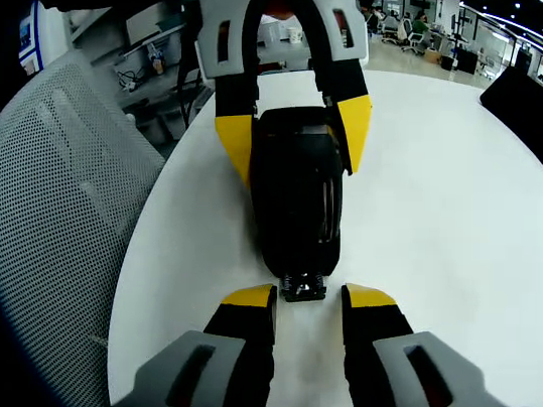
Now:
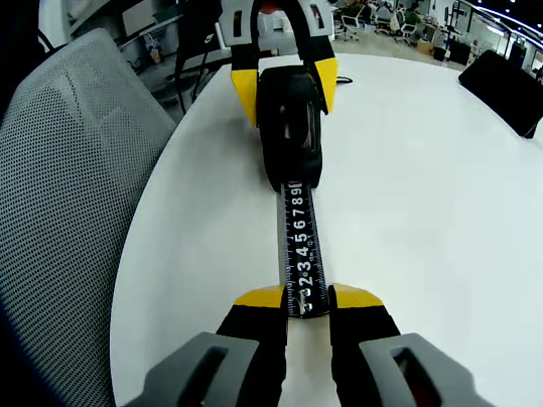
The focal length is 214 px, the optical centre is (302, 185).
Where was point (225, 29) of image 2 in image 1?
[205, 51]
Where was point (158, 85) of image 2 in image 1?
[161, 95]
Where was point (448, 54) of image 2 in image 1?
[456, 63]
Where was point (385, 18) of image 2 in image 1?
[392, 27]
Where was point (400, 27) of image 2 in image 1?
[407, 36]
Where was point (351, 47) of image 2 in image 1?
hidden
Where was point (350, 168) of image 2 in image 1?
[369, 236]
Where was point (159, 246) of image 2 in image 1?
[149, 320]
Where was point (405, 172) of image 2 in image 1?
[433, 237]
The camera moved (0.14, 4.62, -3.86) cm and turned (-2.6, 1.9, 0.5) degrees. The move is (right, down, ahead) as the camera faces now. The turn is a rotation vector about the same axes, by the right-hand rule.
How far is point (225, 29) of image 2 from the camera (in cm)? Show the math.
Match in image 1: (205, 51)
Lens distortion: too large to triangulate
Depth ≈ 12.9 cm
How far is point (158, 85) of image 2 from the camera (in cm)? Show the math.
Match in image 1: (161, 95)
Lens distortion: too large to triangulate
Depth ≈ 114.8 cm
